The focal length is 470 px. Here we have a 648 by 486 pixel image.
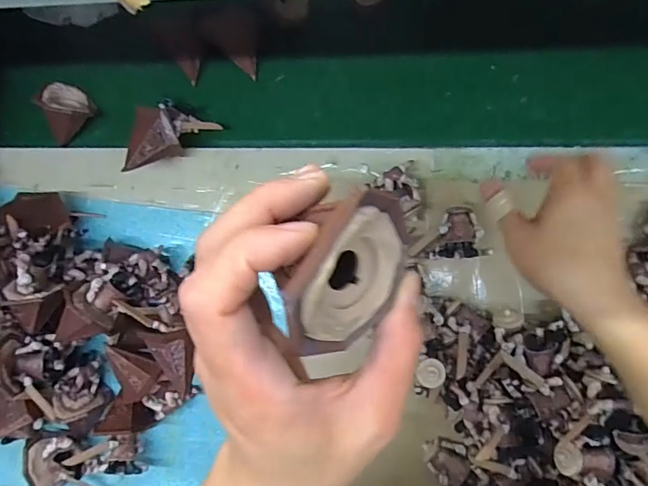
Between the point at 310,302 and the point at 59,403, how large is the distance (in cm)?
49.4

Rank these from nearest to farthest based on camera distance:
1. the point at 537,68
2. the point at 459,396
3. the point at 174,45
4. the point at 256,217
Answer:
the point at 256,217
the point at 459,396
the point at 537,68
the point at 174,45

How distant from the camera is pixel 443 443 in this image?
489 mm

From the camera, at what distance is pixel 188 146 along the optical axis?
1.833 ft

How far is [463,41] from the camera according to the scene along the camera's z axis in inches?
19.56

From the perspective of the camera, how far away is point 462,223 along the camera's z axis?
0.470 metres

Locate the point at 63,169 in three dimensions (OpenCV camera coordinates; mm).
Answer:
(-326, -92, 589)

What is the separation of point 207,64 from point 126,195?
7.23 inches

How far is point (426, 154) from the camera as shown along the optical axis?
511 mm

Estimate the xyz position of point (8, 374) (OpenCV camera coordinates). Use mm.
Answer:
(-324, 135, 484)

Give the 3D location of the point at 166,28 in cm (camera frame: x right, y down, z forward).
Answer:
(-18.1, -24.6, 54.1)

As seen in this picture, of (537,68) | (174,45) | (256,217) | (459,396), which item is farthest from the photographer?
(174,45)

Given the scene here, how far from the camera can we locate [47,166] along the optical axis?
23.43 inches

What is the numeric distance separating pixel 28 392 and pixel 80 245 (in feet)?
0.557

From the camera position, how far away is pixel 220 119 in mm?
554

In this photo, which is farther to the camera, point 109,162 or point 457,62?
point 109,162

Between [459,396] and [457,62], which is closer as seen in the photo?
[459,396]

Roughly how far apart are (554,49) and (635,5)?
0.073 m

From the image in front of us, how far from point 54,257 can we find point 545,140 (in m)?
0.545

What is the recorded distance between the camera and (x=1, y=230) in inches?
19.95

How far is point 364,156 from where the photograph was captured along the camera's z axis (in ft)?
1.712

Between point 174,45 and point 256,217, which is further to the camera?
point 174,45

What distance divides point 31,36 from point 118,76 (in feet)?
0.418
